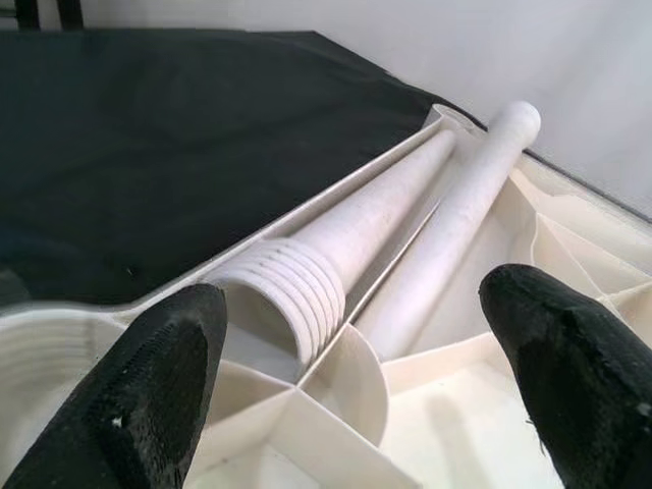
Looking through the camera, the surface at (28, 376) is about 11.3 centimetres away.
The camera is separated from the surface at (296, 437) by 13.7 centimetres.
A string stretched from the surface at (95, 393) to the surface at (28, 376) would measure 7.1 centimetres.
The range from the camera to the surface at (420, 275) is 20.3 centimetres.
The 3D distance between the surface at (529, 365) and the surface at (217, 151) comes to 30.5 centimetres.
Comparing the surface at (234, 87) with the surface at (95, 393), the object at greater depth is the surface at (234, 87).
